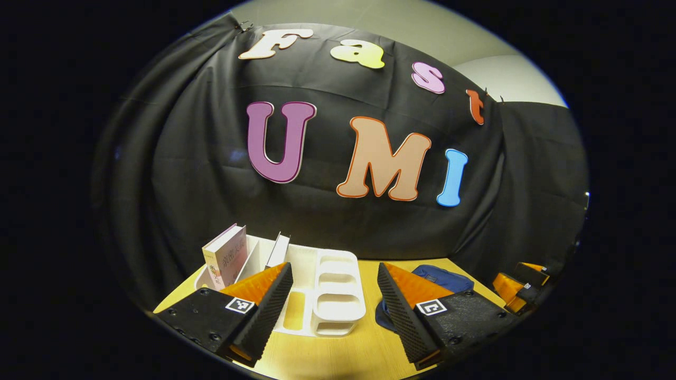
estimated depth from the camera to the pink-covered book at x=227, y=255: 26.8 cm
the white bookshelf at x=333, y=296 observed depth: 28.6 cm
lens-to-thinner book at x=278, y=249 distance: 32.3 cm
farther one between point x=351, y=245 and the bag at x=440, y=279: point x=351, y=245
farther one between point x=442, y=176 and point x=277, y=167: point x=442, y=176
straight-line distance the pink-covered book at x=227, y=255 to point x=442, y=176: 77.4 cm
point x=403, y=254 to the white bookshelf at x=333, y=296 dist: 53.8 cm
